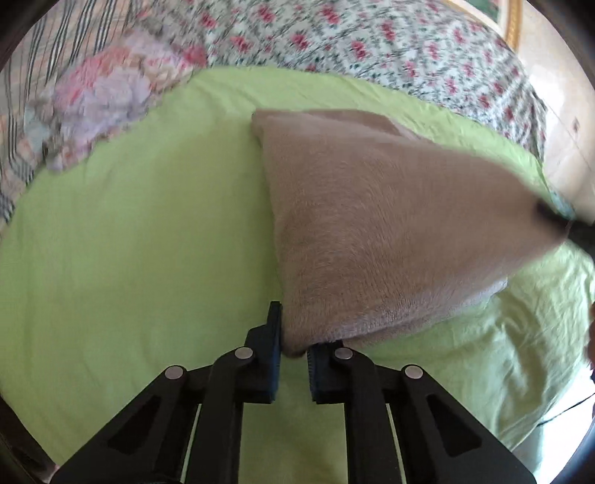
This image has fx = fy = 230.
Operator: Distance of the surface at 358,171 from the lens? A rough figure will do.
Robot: roughly 14cm
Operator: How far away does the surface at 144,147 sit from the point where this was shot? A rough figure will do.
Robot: roughly 29cm
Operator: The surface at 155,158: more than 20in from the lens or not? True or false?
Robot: false
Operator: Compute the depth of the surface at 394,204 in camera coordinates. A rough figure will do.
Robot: roughly 13cm
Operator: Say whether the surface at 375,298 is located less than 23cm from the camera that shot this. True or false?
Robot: true
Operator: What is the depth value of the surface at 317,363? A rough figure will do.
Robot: roughly 8cm
